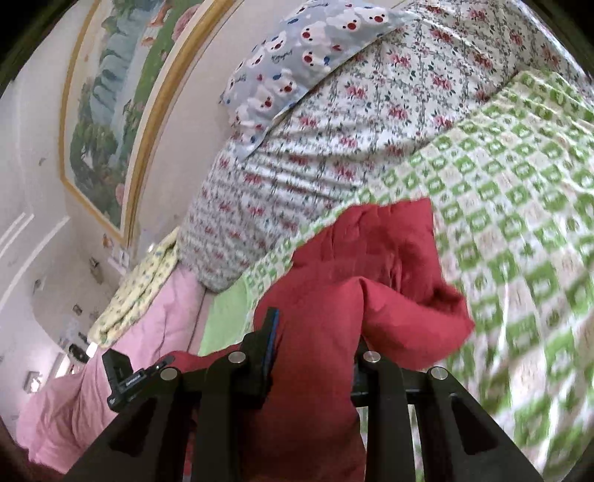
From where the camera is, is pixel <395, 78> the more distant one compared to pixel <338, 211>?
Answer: no
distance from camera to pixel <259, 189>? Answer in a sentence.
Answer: Along the camera's viewing axis, pixel <259, 189> is 62.3 cm out.
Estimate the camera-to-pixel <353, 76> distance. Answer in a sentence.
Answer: The camera sees pixel <353, 76> at a depth of 42.0 cm.
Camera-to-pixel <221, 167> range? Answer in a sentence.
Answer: Relative to the camera, pixel <221, 167> sits at a depth of 63.0 cm.
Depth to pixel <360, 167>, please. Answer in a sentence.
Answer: The distance from the camera to pixel <360, 167> is 53.9 cm.
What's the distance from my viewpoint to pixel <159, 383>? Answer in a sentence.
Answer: The z-distance from the camera to pixel <159, 383> is 6.1 cm.
